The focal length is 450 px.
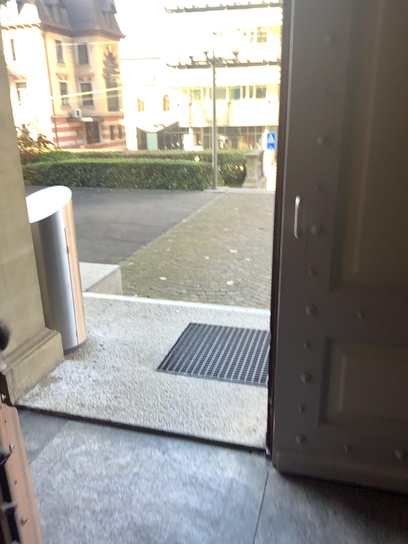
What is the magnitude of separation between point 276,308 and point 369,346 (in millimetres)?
372

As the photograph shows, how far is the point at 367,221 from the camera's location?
60.5 inches

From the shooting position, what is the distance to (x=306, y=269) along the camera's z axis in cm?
164

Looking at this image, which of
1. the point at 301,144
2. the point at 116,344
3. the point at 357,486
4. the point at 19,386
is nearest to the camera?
the point at 301,144

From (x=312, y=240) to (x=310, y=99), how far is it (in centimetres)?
47

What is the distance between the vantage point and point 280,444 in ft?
6.20

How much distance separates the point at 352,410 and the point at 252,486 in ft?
1.77

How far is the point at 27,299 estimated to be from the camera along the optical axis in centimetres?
255

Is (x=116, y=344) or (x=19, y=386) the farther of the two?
(x=116, y=344)

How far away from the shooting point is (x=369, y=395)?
173cm

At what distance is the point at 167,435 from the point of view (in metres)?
2.22

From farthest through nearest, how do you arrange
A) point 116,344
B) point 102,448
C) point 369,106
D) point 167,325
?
point 167,325, point 116,344, point 102,448, point 369,106

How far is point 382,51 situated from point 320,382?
3.86ft

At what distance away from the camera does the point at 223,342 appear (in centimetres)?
317

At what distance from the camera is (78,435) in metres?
2.22

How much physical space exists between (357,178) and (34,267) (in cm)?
183

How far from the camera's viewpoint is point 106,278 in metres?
4.47

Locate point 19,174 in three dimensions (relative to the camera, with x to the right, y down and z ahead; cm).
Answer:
(-98, -49, 241)

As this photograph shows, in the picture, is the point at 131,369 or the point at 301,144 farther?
the point at 131,369

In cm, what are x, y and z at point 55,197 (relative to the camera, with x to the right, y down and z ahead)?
(-88, -41, 270)

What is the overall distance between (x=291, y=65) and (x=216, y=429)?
1.66 metres

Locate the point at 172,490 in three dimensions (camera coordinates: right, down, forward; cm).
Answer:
(-13, 94, 189)

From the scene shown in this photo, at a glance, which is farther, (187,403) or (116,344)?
(116,344)
